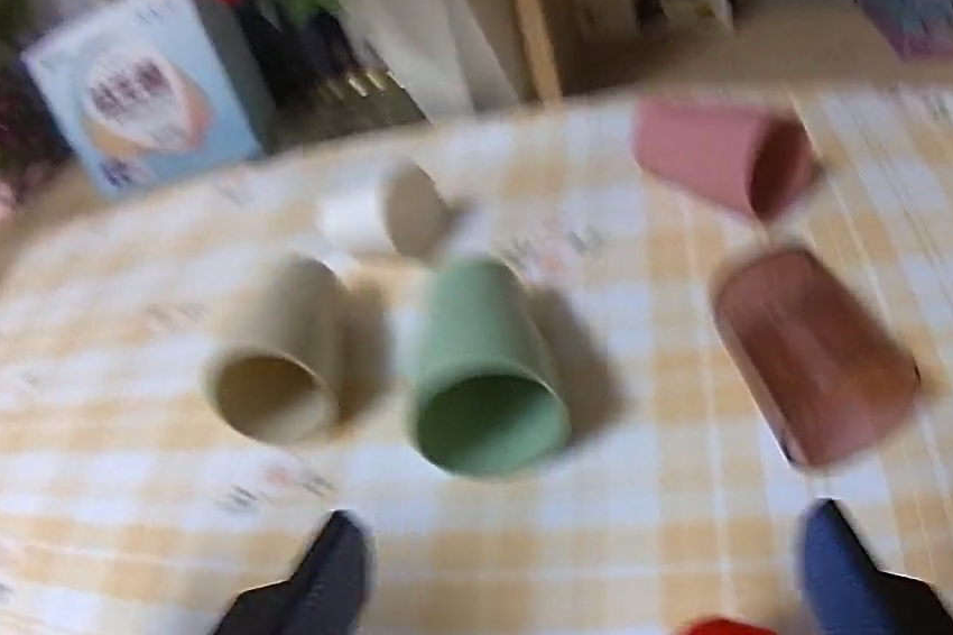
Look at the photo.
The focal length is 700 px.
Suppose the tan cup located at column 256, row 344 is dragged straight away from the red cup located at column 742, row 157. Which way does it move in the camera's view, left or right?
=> Left.
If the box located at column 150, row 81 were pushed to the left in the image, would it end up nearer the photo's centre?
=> No.
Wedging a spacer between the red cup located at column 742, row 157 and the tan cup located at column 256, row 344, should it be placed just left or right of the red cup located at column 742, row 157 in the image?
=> Left.
